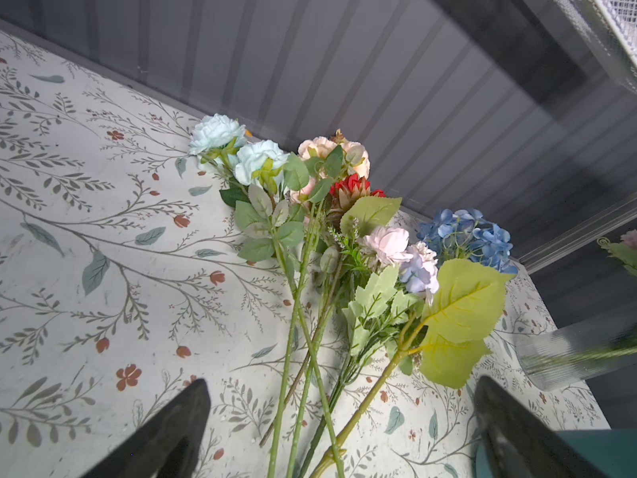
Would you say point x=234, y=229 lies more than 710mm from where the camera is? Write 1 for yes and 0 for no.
0

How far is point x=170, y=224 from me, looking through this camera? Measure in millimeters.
306

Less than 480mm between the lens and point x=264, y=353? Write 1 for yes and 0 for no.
1

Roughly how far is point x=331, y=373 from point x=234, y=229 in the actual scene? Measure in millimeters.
195

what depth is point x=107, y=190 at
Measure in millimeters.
295

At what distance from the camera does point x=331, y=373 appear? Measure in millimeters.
296

